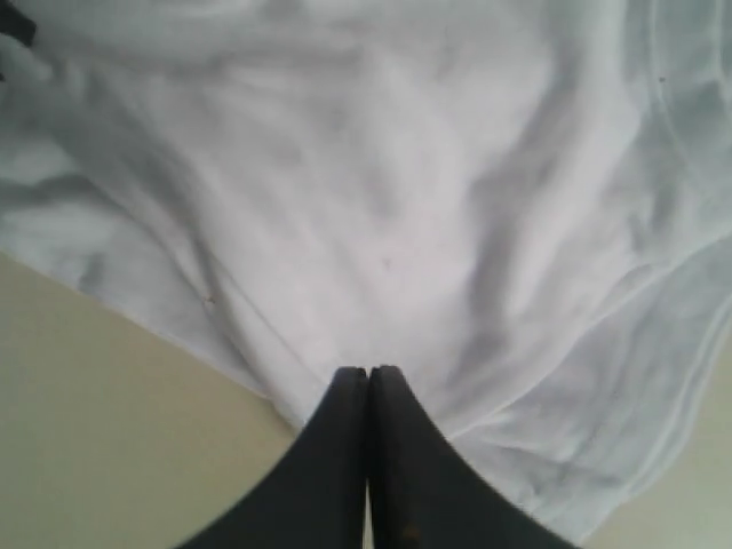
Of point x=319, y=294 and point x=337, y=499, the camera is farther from point x=319, y=294.
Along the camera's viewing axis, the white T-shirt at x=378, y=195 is 19.0 centimeters out.
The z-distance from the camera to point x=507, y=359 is 20.6 centimeters.
